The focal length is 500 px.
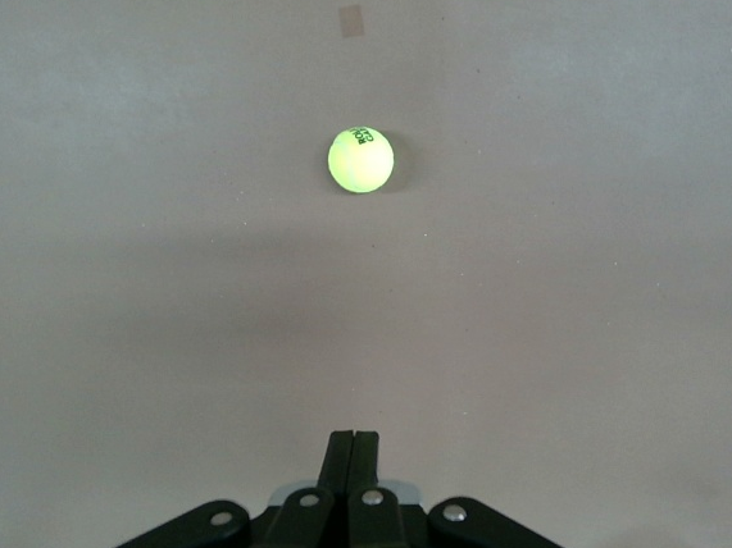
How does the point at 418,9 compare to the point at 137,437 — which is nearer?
the point at 418,9

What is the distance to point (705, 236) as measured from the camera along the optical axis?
0.53 metres

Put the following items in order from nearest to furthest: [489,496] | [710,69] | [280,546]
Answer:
[280,546]
[710,69]
[489,496]

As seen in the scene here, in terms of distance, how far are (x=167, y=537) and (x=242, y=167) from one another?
51.5 cm

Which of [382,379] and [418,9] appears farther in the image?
[382,379]

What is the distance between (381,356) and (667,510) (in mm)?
428

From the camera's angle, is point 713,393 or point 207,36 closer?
point 207,36

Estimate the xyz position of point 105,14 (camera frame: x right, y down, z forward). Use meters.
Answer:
(-0.284, -0.284, 0.550)

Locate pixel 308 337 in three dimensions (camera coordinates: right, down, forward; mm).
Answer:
(-72, 79, 625)

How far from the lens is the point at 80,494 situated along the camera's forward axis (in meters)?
0.74

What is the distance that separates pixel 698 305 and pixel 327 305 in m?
0.43

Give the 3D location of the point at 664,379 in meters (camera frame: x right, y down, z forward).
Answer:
(0.361, 0.128, 0.582)

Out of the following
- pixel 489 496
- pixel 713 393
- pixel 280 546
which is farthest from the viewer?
pixel 489 496

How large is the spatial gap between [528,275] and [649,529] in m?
0.39

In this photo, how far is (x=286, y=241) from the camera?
1.950 feet

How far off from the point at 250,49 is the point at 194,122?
0.10m

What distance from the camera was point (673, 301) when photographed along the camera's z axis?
1.823 feet

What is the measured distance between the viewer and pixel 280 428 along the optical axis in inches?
26.21

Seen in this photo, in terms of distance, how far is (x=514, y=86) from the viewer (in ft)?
1.70

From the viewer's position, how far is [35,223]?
628 mm

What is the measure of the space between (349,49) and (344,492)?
498 millimetres

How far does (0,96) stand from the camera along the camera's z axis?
1.936 ft

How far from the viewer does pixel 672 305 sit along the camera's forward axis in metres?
0.56
